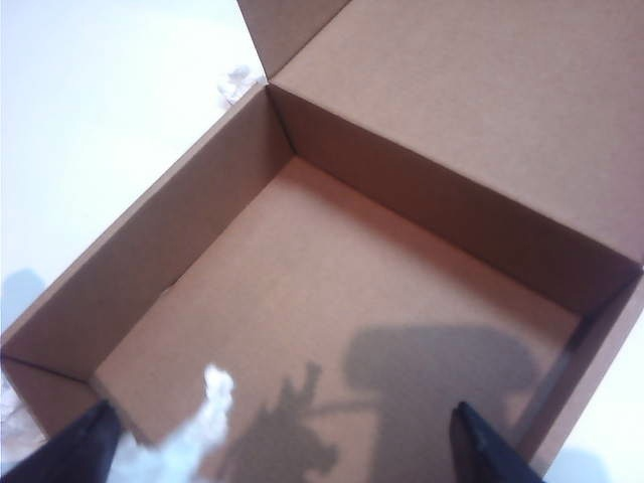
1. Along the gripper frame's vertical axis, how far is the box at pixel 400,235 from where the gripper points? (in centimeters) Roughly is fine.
down by 5 centimetres
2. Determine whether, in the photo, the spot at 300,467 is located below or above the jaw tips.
below
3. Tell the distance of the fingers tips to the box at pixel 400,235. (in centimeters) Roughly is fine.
17 centimetres
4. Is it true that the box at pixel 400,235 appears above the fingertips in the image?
yes
